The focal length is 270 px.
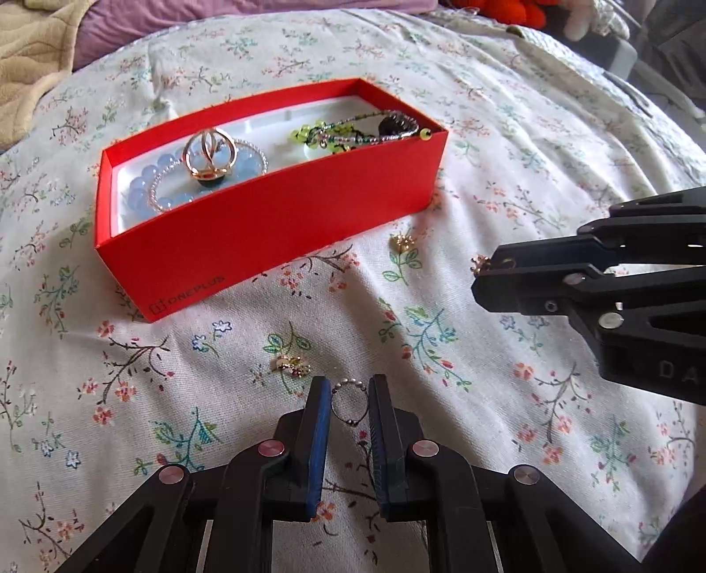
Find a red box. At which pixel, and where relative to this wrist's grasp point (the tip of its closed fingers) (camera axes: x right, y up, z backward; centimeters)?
(264,229), offset (-4.0, 6.5, -1.1)

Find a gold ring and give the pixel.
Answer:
(209, 152)

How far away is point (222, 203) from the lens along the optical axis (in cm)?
11.8

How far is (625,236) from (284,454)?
0.148m

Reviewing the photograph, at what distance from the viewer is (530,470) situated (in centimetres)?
6.3

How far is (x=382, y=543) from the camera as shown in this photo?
10.0 centimetres

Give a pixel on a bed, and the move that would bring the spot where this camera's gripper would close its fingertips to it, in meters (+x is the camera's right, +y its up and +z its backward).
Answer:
(242, 433), offset (-0.045, -0.022, 0.010)

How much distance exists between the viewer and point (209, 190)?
140 millimetres

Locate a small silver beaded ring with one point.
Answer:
(349, 403)

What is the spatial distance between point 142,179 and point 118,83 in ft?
0.910

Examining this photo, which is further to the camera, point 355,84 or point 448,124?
point 448,124

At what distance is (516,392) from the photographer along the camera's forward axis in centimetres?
13.6

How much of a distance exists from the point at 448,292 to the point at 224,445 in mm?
133

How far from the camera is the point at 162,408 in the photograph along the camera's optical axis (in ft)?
0.389

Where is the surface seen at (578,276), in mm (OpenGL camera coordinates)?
(78, 7, -92)

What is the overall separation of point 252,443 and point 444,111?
0.322 meters

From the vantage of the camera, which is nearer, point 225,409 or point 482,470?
point 482,470

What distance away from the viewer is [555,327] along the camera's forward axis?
156 millimetres

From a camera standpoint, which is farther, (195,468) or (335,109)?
(335,109)

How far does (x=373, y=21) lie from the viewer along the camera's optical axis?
0.368 meters

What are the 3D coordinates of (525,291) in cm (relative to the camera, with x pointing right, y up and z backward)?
(6.4, 0.2, -10.9)
